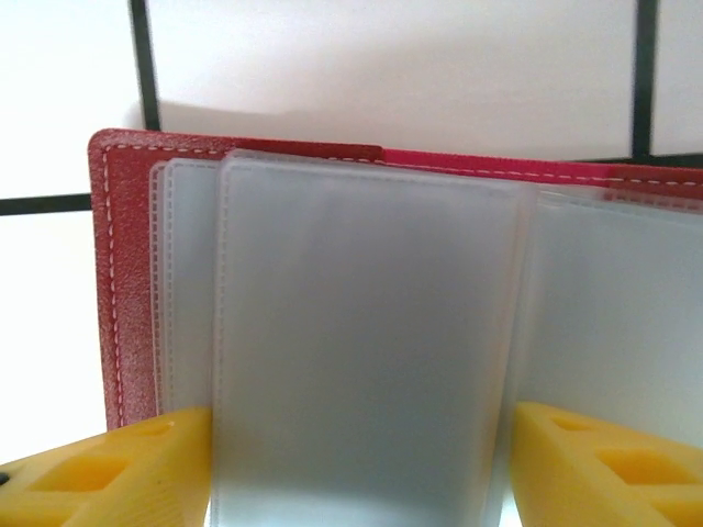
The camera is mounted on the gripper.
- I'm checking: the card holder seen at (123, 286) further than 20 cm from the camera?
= No.
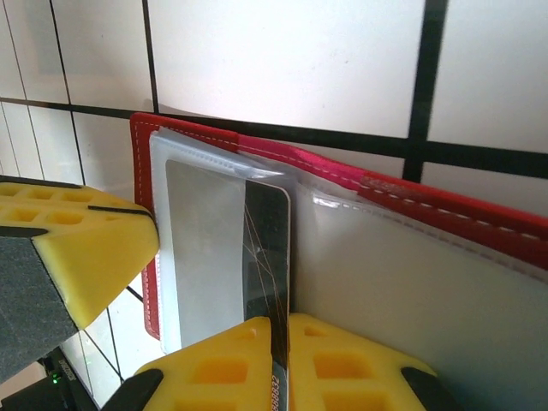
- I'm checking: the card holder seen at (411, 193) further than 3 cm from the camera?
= Yes.
